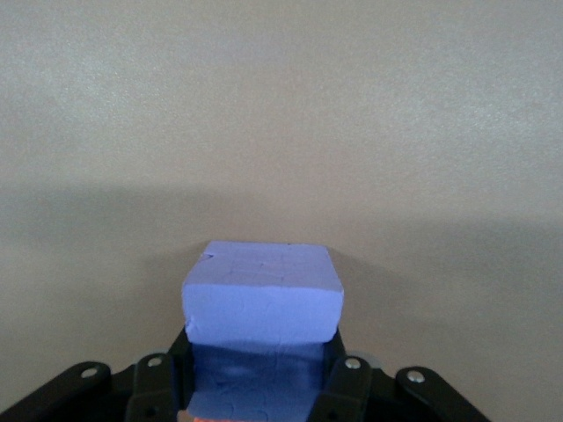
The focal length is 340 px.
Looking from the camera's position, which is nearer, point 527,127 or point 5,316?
point 527,127

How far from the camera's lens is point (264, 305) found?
0.408ft

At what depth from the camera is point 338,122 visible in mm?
169

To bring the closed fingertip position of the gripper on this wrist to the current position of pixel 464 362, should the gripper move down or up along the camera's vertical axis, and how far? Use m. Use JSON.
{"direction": "down", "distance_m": 0.020}

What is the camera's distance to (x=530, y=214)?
17.4 centimetres

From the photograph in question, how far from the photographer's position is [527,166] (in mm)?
170

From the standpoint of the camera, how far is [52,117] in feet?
0.568

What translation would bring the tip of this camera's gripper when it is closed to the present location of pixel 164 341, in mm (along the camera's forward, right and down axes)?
(27, -57, 9)

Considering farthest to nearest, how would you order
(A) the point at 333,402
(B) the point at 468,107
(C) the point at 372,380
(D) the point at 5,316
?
(D) the point at 5,316
(B) the point at 468,107
(C) the point at 372,380
(A) the point at 333,402

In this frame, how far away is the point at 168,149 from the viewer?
174 mm

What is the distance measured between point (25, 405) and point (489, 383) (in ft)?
0.698

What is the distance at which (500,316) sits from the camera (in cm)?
18.2

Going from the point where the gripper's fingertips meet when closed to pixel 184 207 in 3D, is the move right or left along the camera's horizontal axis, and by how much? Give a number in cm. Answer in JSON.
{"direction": "left", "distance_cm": 4.2}

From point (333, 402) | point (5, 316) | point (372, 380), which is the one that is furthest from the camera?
point (5, 316)

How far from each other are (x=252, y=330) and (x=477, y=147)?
0.139m

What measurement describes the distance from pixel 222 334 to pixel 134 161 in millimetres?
103

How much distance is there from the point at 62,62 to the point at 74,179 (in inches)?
2.29

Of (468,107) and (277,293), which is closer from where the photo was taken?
(277,293)

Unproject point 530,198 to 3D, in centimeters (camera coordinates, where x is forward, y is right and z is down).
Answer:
(17.2, 12.5, -0.8)

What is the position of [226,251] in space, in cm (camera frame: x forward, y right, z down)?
(16.1, -2.7, 1.7)

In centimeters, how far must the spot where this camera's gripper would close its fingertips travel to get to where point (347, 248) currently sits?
6.4

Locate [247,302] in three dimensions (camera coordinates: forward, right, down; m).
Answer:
(0.124, -0.013, 0.032)

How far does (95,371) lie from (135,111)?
0.122 m

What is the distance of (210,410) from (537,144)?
194mm

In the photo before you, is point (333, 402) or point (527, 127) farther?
point (527, 127)

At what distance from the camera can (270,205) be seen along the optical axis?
17.7 cm

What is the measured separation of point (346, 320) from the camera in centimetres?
18.6
